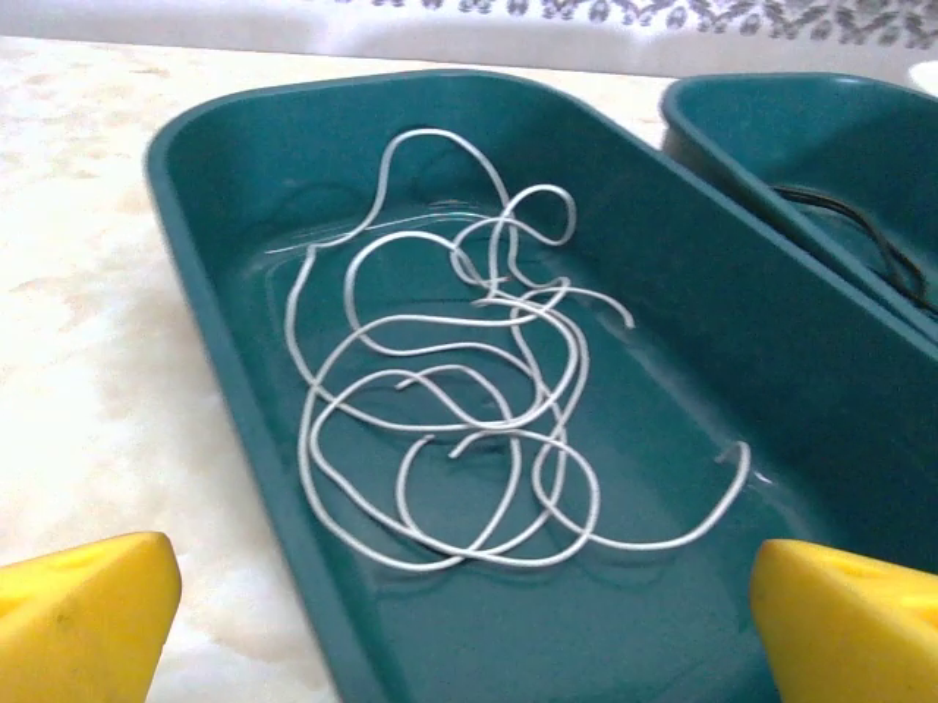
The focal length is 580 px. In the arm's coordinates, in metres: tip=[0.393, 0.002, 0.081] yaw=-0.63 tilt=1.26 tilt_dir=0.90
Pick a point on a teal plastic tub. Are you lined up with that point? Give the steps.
Teal plastic tub: at (754, 347)
Where the gripper would land if it went straight down: (429, 689)
Gap right in the picture ≈ 0.103 m
Gap up in the picture ≈ 0.098 m
Picture right, in the arm's axes = (cos(yaw), sin(yaw)) = (cos(-0.63), sin(-0.63)) = (0.808, -0.589)
Picture up, in the arm's axes = (-sin(yaw), cos(yaw)) = (0.589, 0.808)
Move = gap right · picture right + gap up · picture up = 0.103 · (0.808, -0.589) + 0.098 · (0.589, 0.808) = (0.141, 0.019) m
New position = tip + move = (0.393, 0.002) + (0.141, 0.019) = (0.534, 0.021) m
Distance to move = √(0.141² + 0.019²) = 0.142 m
Lined up (within 0.02 m)? 0.142 ≥ 0.02, so no
